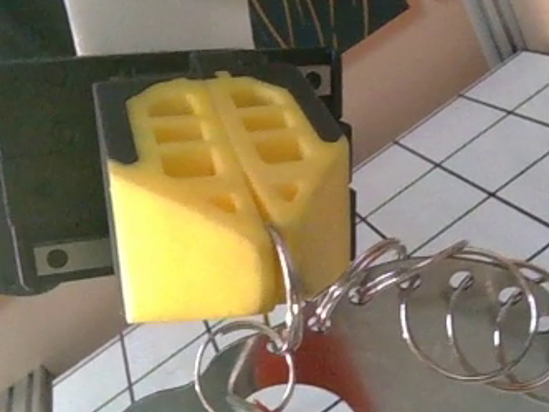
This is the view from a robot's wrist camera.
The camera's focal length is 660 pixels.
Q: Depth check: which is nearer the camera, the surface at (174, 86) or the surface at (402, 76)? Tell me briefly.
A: The surface at (174, 86) is the nearer one.
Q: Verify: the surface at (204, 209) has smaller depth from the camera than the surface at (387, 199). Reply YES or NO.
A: YES
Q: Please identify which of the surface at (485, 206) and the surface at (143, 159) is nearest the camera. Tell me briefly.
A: Closer: the surface at (143, 159)
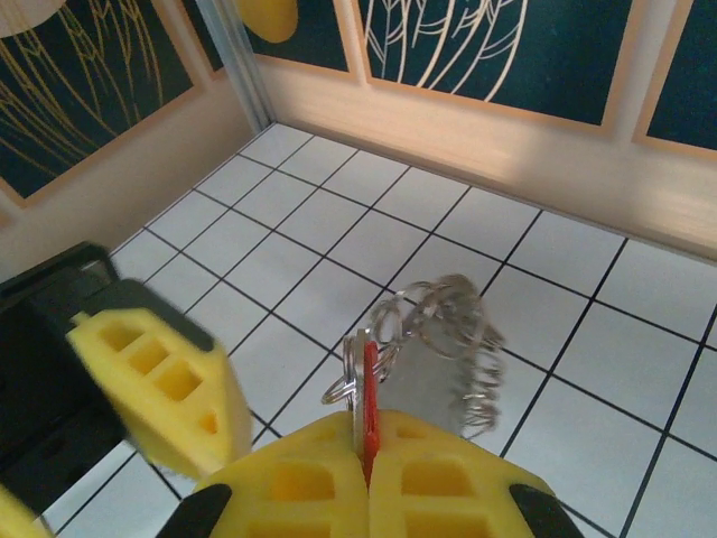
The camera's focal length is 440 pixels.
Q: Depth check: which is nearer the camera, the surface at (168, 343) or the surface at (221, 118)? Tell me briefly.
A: The surface at (168, 343) is the nearer one.
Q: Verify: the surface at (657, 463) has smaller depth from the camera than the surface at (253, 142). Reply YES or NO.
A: YES
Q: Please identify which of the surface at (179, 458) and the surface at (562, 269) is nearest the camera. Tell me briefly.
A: Closer: the surface at (179, 458)
